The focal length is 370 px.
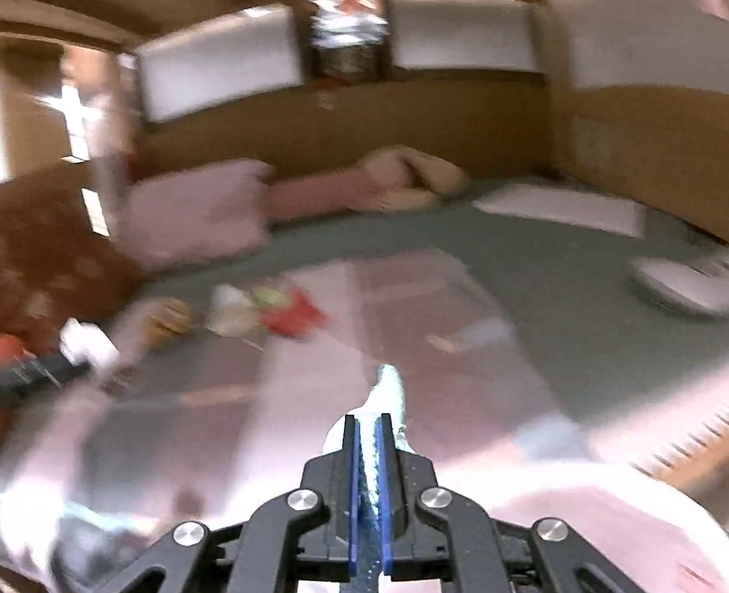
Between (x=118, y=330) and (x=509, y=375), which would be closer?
(x=509, y=375)

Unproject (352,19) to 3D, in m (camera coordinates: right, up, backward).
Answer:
(-0.061, 1.335, -1.436)

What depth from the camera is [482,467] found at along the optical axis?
0.308m

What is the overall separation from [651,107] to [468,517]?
142.7cm

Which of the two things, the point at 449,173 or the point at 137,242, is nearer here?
the point at 137,242

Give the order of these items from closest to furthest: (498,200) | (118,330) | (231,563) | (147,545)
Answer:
(231,563)
(147,545)
(118,330)
(498,200)

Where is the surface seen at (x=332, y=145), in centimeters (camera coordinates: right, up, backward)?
(-13.3, 63.2, -147.8)

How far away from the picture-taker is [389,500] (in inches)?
3.20

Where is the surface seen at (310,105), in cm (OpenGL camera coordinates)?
(-22.5, 79.7, -140.7)

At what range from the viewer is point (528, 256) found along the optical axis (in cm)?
73.5

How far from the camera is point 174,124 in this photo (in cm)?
138.2

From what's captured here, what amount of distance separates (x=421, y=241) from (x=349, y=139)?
2.663 feet

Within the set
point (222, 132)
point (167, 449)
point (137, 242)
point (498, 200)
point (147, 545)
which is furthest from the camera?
point (222, 132)

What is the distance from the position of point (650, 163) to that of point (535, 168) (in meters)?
0.654

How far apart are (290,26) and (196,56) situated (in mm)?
432

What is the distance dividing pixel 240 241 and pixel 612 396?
957 mm

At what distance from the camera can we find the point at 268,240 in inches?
43.40

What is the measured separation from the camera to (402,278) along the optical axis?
0.707 metres

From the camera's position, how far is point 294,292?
0.573m

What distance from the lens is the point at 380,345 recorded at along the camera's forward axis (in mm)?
514

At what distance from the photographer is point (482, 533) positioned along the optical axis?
0.065 m

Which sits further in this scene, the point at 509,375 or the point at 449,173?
the point at 449,173

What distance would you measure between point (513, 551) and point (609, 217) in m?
1.143
